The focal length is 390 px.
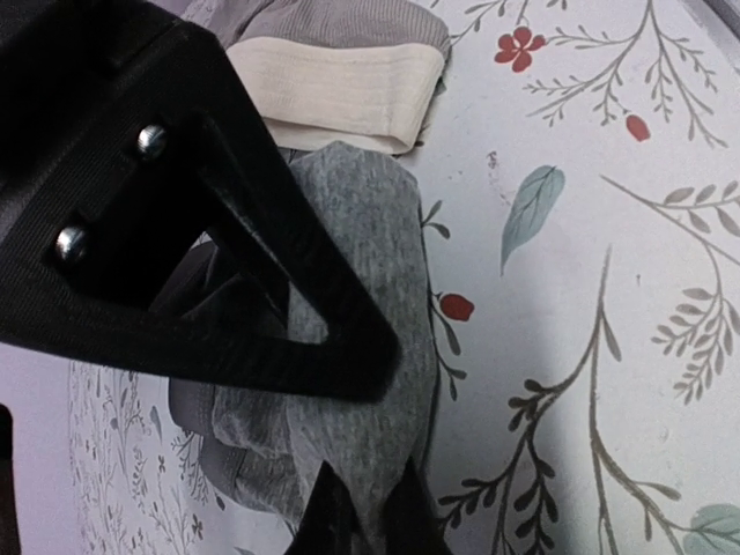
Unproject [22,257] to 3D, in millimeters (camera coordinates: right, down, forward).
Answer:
(-51, -2, 43)

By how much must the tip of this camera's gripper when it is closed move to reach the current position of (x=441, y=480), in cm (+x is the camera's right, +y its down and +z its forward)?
(2.0, 0.5, 0.3)

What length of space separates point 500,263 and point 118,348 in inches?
3.52

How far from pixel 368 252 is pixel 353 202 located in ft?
0.040

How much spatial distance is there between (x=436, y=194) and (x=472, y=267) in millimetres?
27

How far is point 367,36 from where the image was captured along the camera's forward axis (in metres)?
0.135

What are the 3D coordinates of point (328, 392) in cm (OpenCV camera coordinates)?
(-0.8, 2.4, 7.5)

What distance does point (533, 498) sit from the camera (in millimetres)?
80

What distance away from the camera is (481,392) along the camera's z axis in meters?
0.096

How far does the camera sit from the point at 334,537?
60 mm

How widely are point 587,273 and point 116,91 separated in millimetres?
104

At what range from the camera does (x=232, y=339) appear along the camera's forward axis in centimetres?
6.5

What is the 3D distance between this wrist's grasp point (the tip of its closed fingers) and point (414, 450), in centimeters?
1.3

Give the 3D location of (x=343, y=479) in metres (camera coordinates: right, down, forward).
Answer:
(-0.005, 0.044, 0.076)

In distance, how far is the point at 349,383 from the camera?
0.078m

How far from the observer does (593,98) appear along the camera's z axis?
3.54 inches

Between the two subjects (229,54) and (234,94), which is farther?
(229,54)

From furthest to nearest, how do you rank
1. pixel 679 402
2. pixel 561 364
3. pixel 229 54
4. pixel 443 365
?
pixel 229 54
pixel 443 365
pixel 561 364
pixel 679 402

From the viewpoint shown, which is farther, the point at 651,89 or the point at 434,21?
the point at 434,21

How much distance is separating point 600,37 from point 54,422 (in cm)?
68.1

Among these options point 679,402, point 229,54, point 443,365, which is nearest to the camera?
point 679,402

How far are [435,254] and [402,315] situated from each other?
27 millimetres

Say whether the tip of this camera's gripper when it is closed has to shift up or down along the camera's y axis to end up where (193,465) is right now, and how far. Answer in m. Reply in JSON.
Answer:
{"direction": "down", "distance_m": 0.051}

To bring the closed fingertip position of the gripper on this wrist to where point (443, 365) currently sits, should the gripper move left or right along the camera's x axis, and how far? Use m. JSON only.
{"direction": "right", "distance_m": 0.021}

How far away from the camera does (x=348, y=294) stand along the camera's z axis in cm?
7.9

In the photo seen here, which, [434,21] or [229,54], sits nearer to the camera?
[434,21]

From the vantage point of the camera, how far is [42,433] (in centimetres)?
39.7
